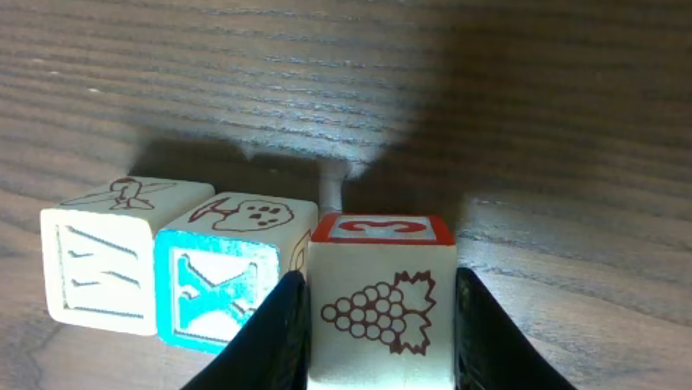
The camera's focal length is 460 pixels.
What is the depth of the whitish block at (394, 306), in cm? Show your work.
Physical span: about 2.7 cm
Endpoints: (312, 306), (453, 306)
Apparent span = 453 - 312 = 141 px
Distance = focal length * physical span / apparent span = 460 * 2.7 / 141 = 8.8 cm
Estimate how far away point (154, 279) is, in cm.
10.5
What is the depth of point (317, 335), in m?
0.09
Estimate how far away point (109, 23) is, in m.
0.13
